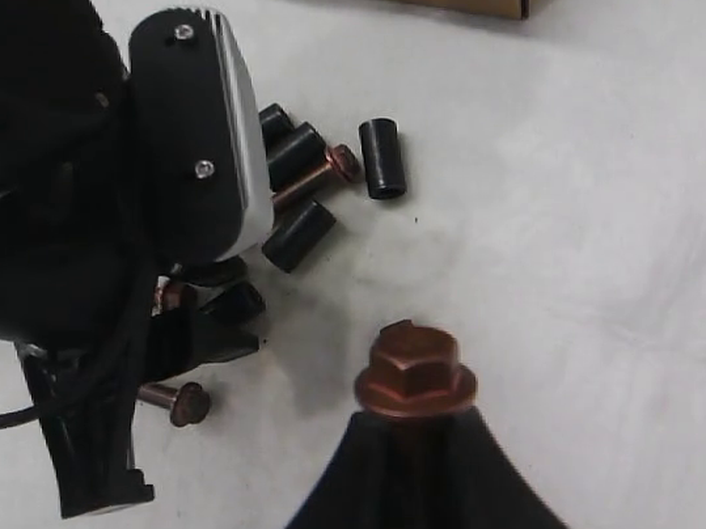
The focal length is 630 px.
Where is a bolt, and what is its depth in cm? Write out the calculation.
Pixel: (187, 403)
Endpoints: (174, 389), (175, 426)
Apparent size = √((175 - 174)² + (426 - 389)²) = 37 px
True size ≈ 1.6 cm
Depth = focal length · true size / apparent size = 630 · 1.6 / 37 = 27.2 cm
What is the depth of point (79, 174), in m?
0.16
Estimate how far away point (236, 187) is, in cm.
16.7
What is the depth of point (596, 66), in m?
0.28
